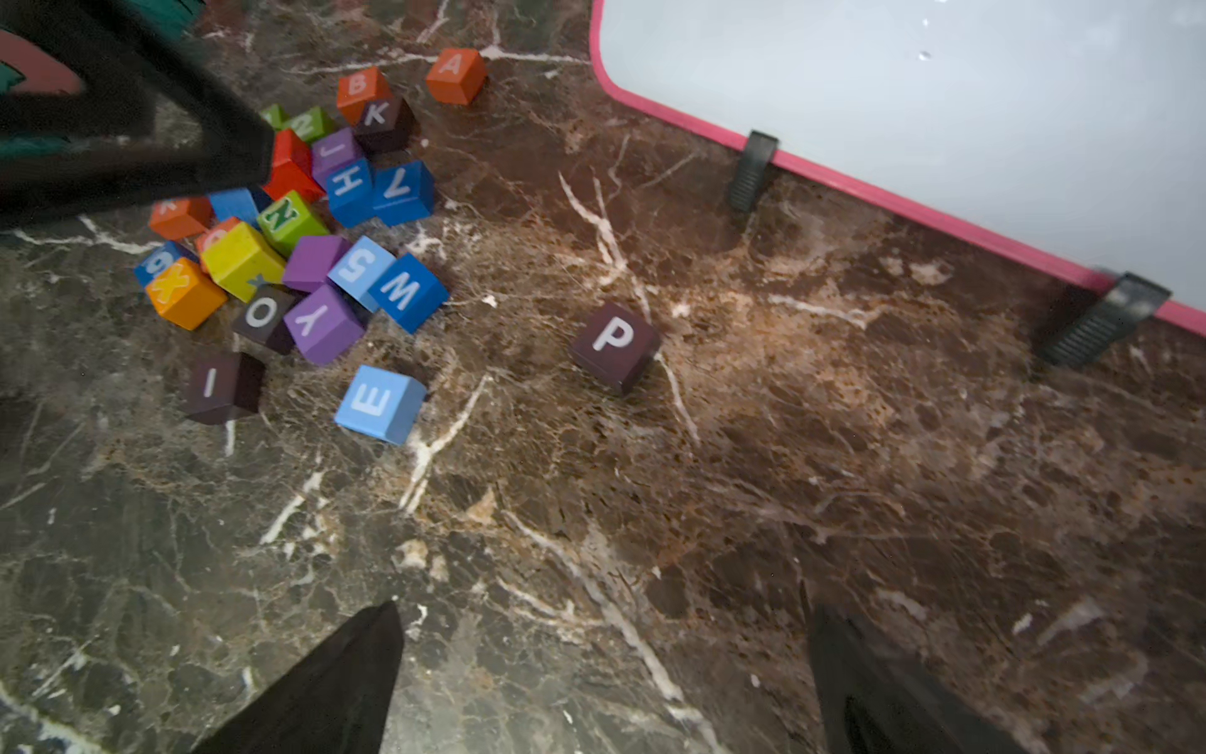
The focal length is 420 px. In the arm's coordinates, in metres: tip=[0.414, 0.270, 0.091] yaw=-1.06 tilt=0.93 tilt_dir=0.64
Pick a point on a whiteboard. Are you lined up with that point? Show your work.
Whiteboard: pixel (1011, 119)
Going straight down, the gripper lands at: (632, 621)
Gap right in the picture ≈ 0.145 m
Gap up in the picture ≈ 0.150 m
Picture right, in the arm's axes = (cos(yaw), sin(yaw)) = (cos(-1.06), sin(-1.06)) = (0.489, -0.872)
Picture up, in the arm's axes = (-sin(yaw), cos(yaw)) = (0.872, 0.489)
Move = gap right × picture right + gap up × picture up = 0.145 × (0.489, -0.872) + 0.150 × (0.872, 0.489) = (0.202, -0.053) m
Target = tip + move = (0.414, 0.270) + (0.202, -0.053) = (0.616, 0.217) m
Length of the move = √(0.202² + (-0.053)²) = 0.209 m
Lined up (within 0.02 m)? 0.209 ≥ 0.02, so no
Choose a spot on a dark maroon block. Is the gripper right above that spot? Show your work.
Dark maroon block: pixel (383, 129)
Going straight down, the gripper lands at: (632, 621)
Gap right in the picture ≈ -0.152 m
Gap up in the picture ≈ 0.263 m
Picture right, in the arm's axes = (cos(yaw), sin(yaw)) = (cos(-1.06), sin(-1.06)) = (0.489, -0.872)
Picture up, in the arm's axes = (-sin(yaw), cos(yaw)) = (0.872, 0.489)
Move = gap right × picture right + gap up × picture up = -0.152 × (0.489, -0.872) + 0.263 × (0.872, 0.489) = (0.155, 0.261) m
Target = tip + move = (0.414, 0.270) + (0.155, 0.261) = (0.569, 0.531) m
Length of the move = √(0.155² + 0.261²) = 0.304 m
Lined up (within 0.02 m)? 0.304 ≥ 0.02, so no
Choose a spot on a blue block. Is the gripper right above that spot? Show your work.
Blue block: pixel (383, 401)
Going straight down, the gripper lands at: (632, 621)
Gap right in the picture ≈ -0.113 m
Gap up in the picture ≈ 0.084 m
Picture right, in the arm's axes = (cos(yaw), sin(yaw)) = (cos(-1.06), sin(-1.06)) = (0.489, -0.872)
Picture up, in the arm's axes = (-sin(yaw), cos(yaw)) = (0.872, 0.489)
Move = gap right × picture right + gap up × picture up = -0.113 × (0.489, -0.872) + 0.084 × (0.872, 0.489) = (0.018, 0.140) m
Target = tip + move = (0.414, 0.270) + (0.018, 0.140) = (0.432, 0.410) m
Length of the move = √(0.018² + 0.140²) = 0.141 m
Lined up (within 0.02 m)? 0.141 ≥ 0.02, so no
